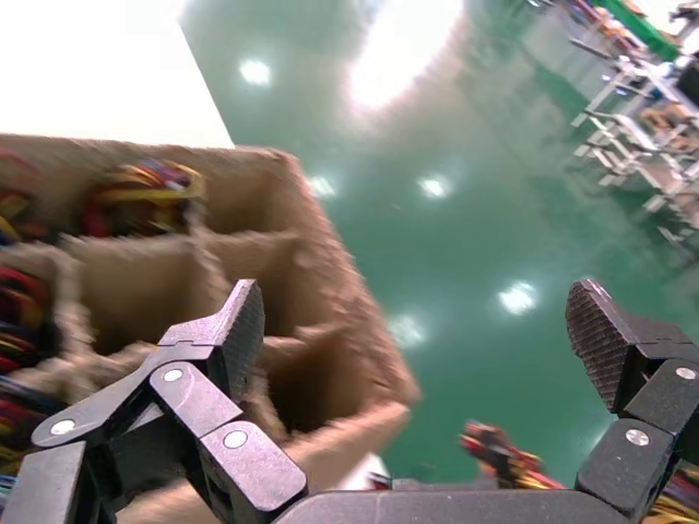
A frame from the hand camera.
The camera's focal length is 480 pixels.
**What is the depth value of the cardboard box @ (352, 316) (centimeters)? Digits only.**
38.1

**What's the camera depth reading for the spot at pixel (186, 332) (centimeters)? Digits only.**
11.9

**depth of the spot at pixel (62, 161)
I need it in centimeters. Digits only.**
34.5

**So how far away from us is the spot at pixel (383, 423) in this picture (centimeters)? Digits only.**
33.6

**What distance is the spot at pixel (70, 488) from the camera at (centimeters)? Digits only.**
7.4

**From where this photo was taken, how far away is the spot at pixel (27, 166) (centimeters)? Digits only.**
33.5

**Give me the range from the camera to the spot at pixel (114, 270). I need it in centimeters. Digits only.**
34.0

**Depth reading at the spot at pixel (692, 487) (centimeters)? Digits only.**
30.3

